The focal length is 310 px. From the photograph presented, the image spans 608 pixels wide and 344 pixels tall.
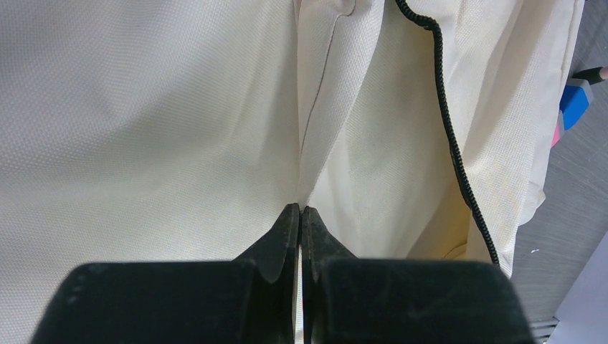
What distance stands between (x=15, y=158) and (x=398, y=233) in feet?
0.668

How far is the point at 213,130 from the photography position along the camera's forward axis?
5.93 inches

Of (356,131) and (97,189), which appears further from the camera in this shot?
(356,131)

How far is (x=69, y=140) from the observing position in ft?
0.383

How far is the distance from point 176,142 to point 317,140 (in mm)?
65

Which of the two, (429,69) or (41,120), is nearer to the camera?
(41,120)

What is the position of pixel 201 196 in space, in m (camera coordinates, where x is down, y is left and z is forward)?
(0.012, 0.052, 0.157)

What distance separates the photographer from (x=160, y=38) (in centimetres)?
12.3

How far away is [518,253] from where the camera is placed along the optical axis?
0.491 meters

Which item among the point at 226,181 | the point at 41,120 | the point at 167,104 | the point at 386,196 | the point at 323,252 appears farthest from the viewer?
the point at 386,196

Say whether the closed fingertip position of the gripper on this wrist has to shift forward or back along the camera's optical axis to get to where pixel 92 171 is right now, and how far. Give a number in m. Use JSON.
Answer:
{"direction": "back", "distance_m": 0.023}

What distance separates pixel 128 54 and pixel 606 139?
2.174 feet

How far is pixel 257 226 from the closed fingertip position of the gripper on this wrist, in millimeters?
36

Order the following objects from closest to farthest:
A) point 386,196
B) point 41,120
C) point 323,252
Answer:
point 323,252 → point 41,120 → point 386,196

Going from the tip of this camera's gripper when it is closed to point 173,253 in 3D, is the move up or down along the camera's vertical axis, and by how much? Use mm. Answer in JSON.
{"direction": "down", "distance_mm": 23}

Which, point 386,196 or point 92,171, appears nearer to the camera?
point 92,171

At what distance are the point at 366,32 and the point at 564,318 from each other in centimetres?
92.4

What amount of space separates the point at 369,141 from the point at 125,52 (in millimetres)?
130

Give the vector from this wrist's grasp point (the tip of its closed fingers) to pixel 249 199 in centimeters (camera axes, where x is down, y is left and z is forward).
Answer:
(-0.4, 2.7, 1.9)

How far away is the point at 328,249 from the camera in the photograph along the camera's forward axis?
9.0 cm

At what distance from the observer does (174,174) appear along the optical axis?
0.486 ft

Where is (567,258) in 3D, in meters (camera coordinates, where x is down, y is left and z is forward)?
(0.170, -0.523, 0.607)

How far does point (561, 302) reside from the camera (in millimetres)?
694

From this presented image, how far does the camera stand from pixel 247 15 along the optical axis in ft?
0.451

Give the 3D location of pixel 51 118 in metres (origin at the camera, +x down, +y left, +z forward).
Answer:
(-0.020, 0.092, 0.112)

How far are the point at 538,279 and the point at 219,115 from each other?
683mm

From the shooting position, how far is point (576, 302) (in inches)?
27.60
